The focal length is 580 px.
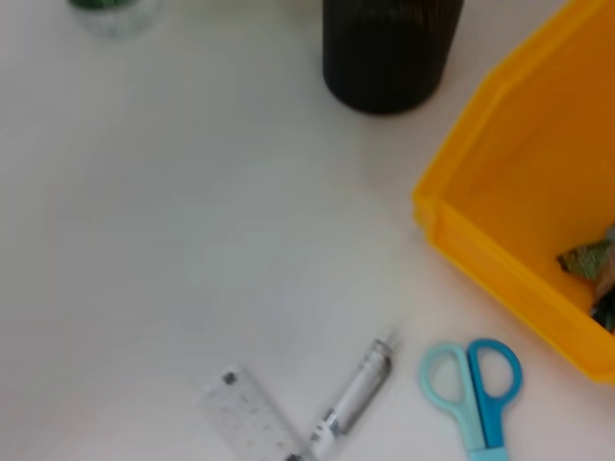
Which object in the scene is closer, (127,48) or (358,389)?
(358,389)

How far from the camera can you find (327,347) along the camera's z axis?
0.313 metres

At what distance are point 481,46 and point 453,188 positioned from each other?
6.04 inches

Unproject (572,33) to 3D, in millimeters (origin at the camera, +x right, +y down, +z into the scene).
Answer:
(113, -87, 258)

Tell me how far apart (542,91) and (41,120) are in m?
0.302

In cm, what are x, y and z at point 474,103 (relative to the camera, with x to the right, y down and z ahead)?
(6.8, -5.5, 25.0)

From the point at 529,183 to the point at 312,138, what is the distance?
135 millimetres

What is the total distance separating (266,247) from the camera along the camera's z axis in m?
0.339

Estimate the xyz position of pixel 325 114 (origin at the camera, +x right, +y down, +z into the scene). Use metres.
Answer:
(0.007, -0.076, 0.377)

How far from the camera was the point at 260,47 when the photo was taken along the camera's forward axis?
40.2 centimetres

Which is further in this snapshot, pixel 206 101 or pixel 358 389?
pixel 206 101

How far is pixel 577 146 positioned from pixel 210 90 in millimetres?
235

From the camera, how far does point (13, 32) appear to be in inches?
15.89

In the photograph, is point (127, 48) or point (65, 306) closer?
point (65, 306)

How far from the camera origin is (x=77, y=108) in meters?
0.383

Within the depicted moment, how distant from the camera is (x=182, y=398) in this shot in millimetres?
303

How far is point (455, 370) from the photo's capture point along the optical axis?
1.010ft

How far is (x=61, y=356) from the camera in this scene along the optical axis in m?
0.314

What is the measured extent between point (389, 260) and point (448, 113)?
111 mm

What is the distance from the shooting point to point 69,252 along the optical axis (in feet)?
1.112

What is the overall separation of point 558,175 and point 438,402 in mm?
158
